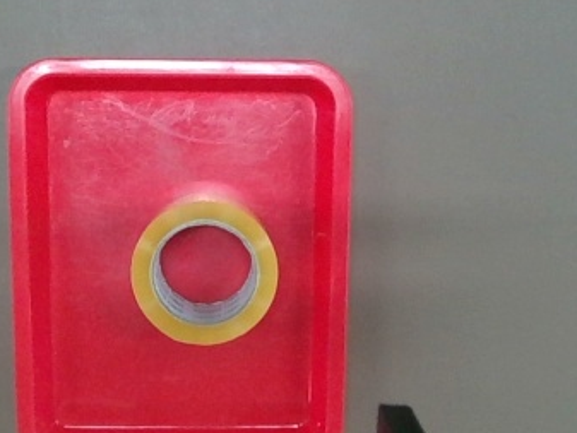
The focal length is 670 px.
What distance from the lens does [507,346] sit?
23.37 inches

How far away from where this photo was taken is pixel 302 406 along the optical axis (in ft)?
1.910

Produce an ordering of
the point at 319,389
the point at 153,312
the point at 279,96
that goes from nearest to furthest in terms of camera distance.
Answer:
the point at 153,312, the point at 279,96, the point at 319,389

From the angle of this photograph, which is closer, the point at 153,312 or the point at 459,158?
the point at 153,312

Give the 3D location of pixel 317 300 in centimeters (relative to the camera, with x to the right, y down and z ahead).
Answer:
(2.3, 7.0, 56.6)

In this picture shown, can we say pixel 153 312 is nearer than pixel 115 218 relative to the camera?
Yes

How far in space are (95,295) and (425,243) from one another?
28.0 cm

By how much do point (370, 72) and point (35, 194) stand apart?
28.7 cm

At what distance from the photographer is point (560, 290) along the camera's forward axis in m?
0.591

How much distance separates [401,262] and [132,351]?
9.41 inches

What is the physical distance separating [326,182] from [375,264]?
8.5 centimetres

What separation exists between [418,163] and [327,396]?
207 millimetres

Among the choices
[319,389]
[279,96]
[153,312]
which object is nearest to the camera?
[153,312]

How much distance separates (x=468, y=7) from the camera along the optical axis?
543 mm

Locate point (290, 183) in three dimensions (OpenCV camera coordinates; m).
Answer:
(0.001, -0.027, 0.550)

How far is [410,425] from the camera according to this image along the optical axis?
0.138 m

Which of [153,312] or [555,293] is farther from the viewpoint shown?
[555,293]

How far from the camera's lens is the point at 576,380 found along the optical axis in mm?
605

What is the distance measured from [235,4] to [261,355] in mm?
293

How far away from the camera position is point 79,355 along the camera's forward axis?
0.554 metres

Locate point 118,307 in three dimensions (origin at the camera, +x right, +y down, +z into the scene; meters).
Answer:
(-0.143, 0.076, 0.551)

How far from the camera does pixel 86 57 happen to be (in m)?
0.515

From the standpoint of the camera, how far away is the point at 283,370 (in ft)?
1.888
